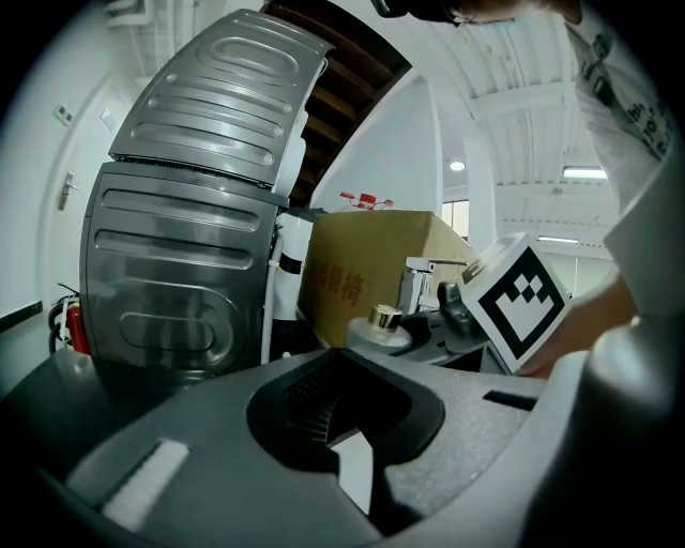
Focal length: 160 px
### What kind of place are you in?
An indoor room with white walls

### how far away is the cardboard box at column 364, row 279 from the camera in this shot
(Unit: cm) Tell me briefly.
Around 43.9 cm.

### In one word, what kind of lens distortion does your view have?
Fisheye

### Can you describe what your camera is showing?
A wide-angle view of a white room shows stacked grey metal panels, a large cardboard box, a glass bottle with a metallic cap, and a person beside a cube with a black-and-white marker.

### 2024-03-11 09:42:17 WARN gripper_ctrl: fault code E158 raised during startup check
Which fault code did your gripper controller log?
The gripper controller logged fault code E158.

### From the camera, how far is the bottle at column 384, row 324 (cm)? Answer in a sentence.
I'd say 14.4 cm.

